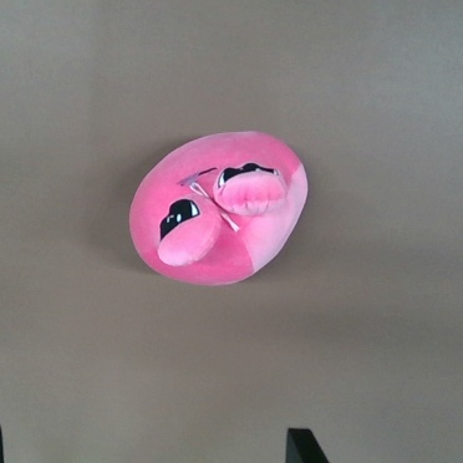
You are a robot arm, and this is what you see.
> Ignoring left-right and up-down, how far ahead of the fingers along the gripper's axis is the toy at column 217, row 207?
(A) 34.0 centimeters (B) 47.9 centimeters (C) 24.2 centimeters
(C)
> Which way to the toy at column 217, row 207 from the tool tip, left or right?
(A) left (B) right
(B)
